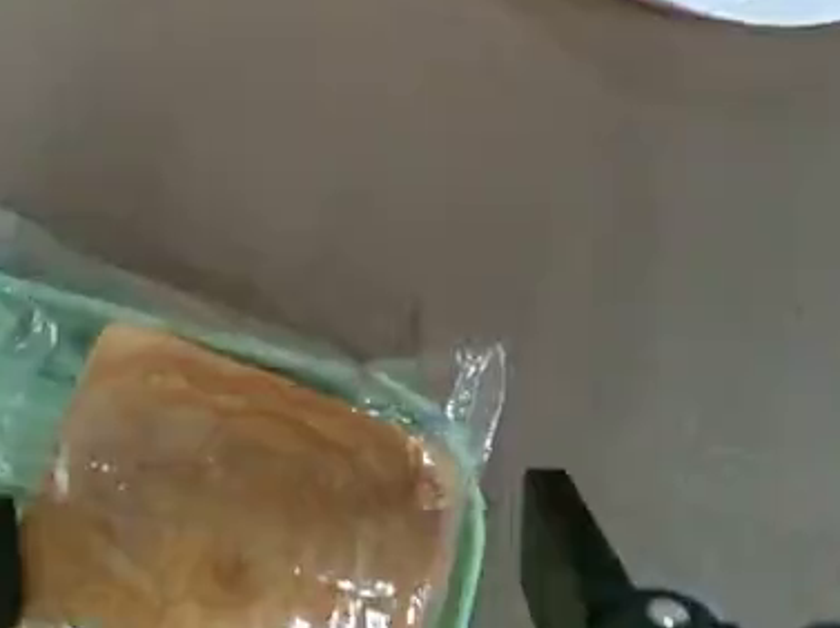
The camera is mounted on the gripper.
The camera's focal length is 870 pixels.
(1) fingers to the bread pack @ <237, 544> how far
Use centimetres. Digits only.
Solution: 1.7
